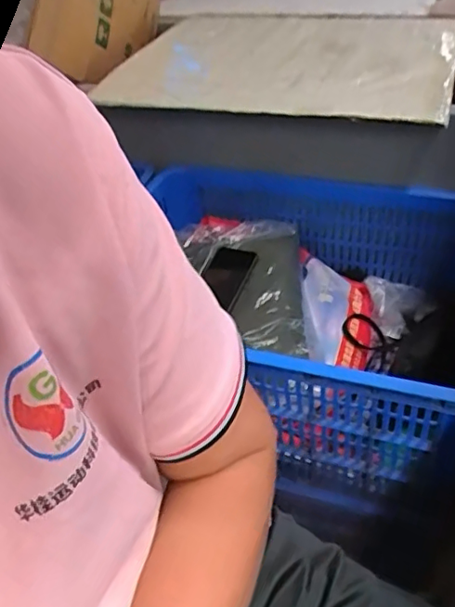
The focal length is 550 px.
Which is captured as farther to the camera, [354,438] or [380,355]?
[380,355]

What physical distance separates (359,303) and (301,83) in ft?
1.286

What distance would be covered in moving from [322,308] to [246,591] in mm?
641

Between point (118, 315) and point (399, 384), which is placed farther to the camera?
point (399, 384)

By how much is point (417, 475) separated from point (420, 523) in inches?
3.36

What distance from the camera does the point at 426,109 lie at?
2.518ft

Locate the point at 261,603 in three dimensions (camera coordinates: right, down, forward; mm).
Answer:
(26, 225, 423)

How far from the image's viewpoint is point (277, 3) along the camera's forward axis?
1.374 m

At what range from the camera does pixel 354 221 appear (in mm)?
943

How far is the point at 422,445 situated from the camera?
681 mm

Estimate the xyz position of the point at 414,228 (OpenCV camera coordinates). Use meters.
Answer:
(0.315, -0.126, 0.897)

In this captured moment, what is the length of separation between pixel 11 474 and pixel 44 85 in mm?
153

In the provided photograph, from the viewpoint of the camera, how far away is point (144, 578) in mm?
315

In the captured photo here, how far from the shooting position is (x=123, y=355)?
0.257m

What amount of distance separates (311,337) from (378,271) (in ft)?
0.728

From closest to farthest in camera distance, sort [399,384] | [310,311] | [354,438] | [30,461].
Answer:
[30,461] → [399,384] → [354,438] → [310,311]

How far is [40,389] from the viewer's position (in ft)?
0.698

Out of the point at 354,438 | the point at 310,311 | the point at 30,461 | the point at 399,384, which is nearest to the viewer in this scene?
the point at 30,461

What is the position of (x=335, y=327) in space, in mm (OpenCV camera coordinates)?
(179, 39, 895)

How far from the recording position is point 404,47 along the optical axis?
95.9 cm

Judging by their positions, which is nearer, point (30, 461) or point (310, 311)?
point (30, 461)

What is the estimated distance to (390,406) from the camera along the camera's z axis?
64.4 centimetres

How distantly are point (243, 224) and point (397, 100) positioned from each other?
343mm
